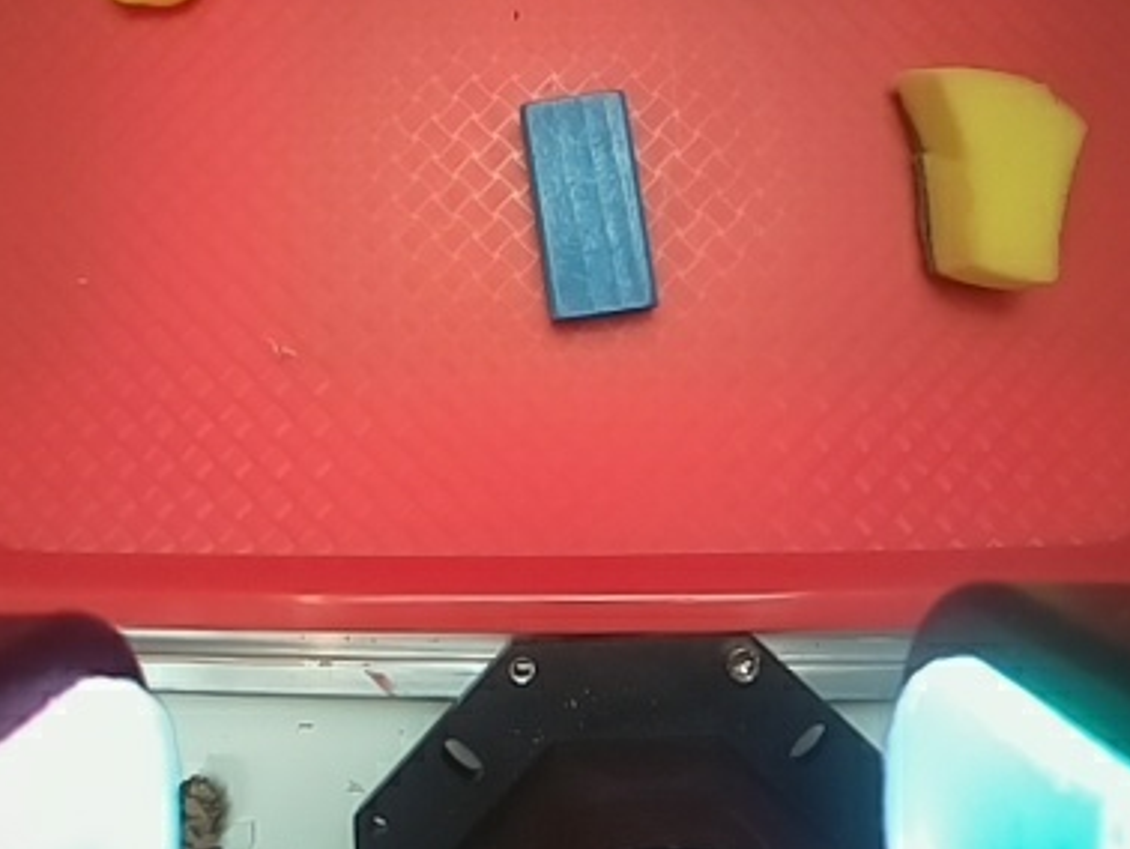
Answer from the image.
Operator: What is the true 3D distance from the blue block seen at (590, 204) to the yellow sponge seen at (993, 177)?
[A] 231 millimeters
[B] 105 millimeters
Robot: [B] 105 millimeters
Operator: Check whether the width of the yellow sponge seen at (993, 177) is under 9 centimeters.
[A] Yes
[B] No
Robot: [A] Yes
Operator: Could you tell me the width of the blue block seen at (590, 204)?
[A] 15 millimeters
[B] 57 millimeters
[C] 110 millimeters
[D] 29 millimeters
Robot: [D] 29 millimeters
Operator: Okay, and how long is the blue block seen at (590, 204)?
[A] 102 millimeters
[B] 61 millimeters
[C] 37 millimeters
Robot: [B] 61 millimeters
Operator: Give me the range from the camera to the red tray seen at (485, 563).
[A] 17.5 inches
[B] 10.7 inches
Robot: [B] 10.7 inches
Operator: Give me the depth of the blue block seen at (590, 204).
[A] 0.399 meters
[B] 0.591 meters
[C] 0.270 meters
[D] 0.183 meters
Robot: [C] 0.270 meters
